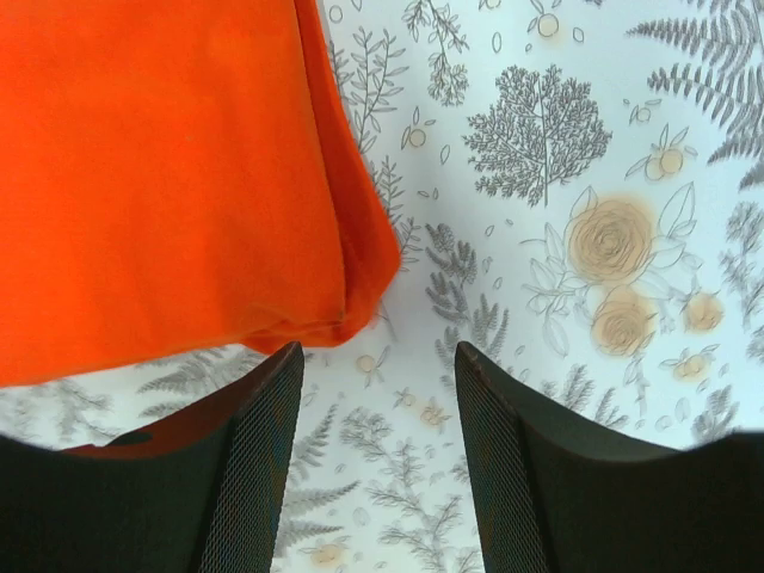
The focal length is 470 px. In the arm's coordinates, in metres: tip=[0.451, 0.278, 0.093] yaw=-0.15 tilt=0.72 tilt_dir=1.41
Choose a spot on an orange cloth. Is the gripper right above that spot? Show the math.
Orange cloth: at (189, 205)
Going straight down, the gripper lands at: (378, 309)
Error right in the image ≈ -0.078 m
Error up in the image ≈ 0.048 m
Image right, in the arm's axes = (cos(yaw), sin(yaw)) = (cos(-0.15), sin(-0.15)) = (0.989, -0.149)
Image up, in the arm's axes = (-sin(yaw), cos(yaw)) = (0.149, 0.989)
Move = error right × image right + error up × image up = -0.078 × (0.989, -0.149) + 0.048 × (0.149, 0.989) = (-0.070, 0.059) m
Target = tip + move = (0.451, 0.278) + (-0.070, 0.059) = (0.381, 0.337) m
Distance to move = √((-0.070)² + 0.059²) = 0.092 m
Lined up (within 0.02 m)? 0.092 ≥ 0.02, so no
